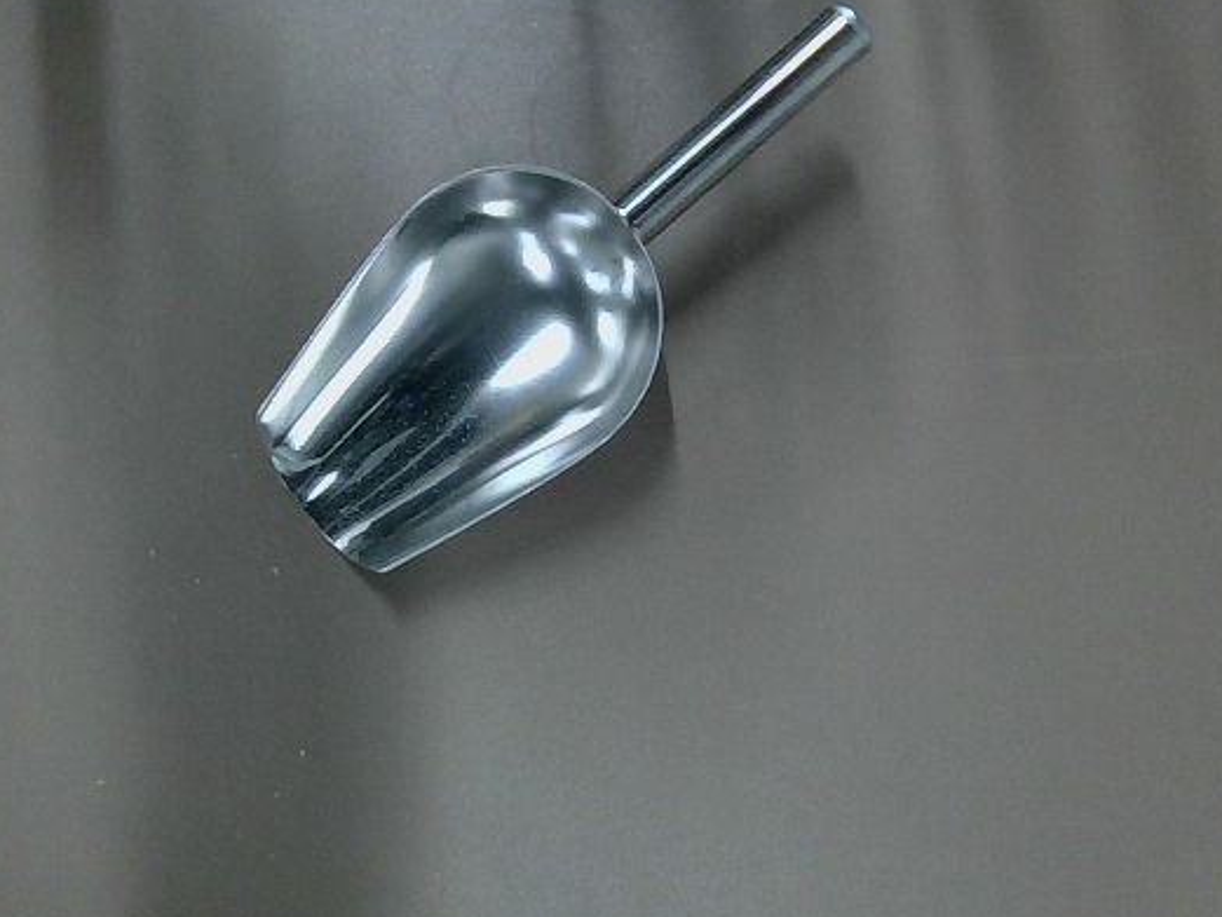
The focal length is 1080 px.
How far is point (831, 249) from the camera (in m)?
0.377
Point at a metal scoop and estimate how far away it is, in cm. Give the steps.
Position in the image: (489, 348)
Opposite edges: (484, 170), (658, 344)
Span in the image = √((658 − 484)² + (344 − 170)²) = 246 px
Real span ≈ 7.7 cm
Distance = focal length × real span ÷ span in the image = 1080 × 7.7 ÷ 246 = 33.8 cm
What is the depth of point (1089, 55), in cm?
38.2
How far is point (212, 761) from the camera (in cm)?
36.6
